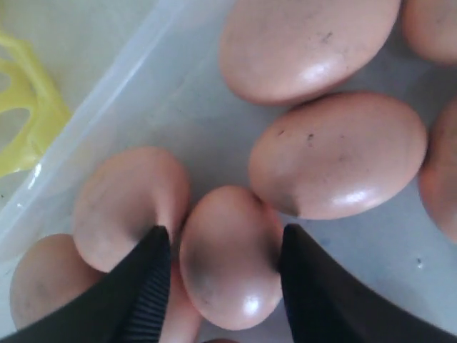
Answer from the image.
Width across the egg seen at column 338, row 155, please. Answer in cm. Answer in a sentence.
I'd put it at 3.7 centimetres.
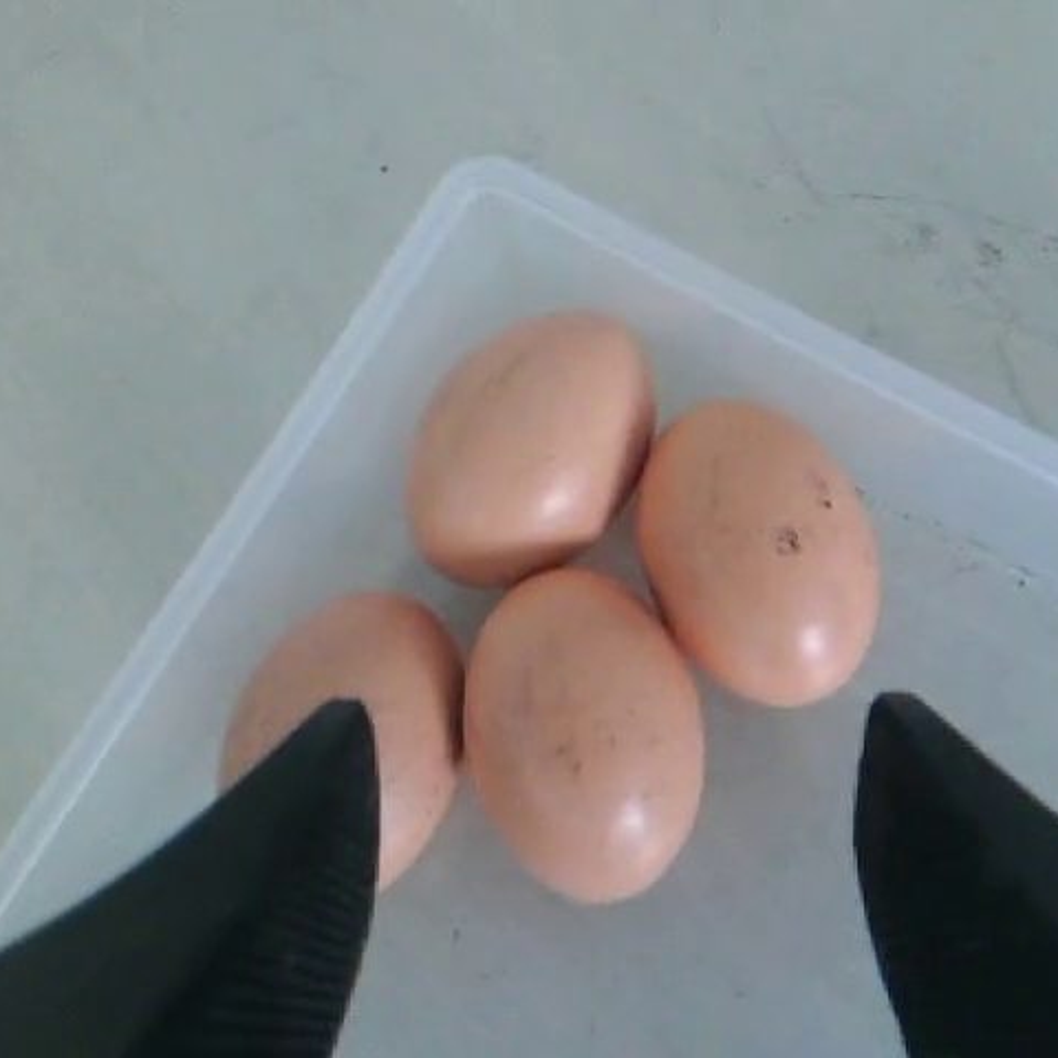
Width across the brown egg seen at column 585, row 726, please. Answer in cm. Answer in a sentence.
I'd put it at 4.0 centimetres.
